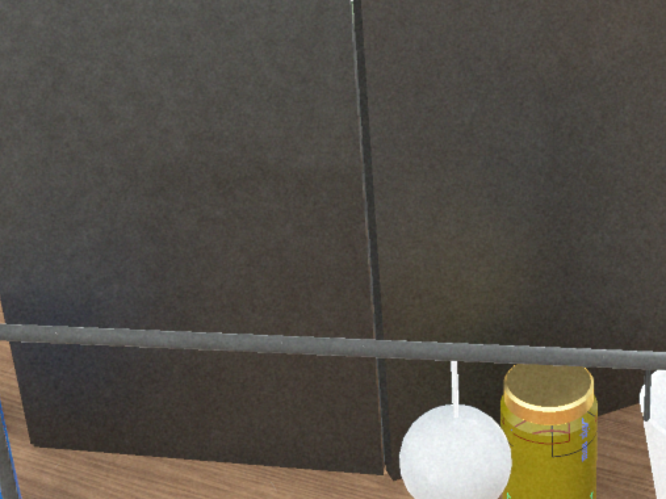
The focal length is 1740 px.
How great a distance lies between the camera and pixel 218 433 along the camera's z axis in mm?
1257

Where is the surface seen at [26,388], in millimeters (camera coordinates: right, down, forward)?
(-223, 101, 1270)

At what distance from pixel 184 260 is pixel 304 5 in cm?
21.6

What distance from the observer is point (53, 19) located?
109.2cm

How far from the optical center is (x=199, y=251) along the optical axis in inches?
46.05

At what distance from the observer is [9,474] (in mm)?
1107

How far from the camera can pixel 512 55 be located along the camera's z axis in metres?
1.09

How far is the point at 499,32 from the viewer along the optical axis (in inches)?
42.50

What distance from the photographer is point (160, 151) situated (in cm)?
113.1

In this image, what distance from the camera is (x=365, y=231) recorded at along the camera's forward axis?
1133 millimetres

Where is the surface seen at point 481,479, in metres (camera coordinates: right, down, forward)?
(0.086, 0.134, 1.013)

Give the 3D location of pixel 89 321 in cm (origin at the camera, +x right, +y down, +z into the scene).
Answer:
(-17.0, 5.0, 122.3)

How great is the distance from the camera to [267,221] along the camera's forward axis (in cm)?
114.5
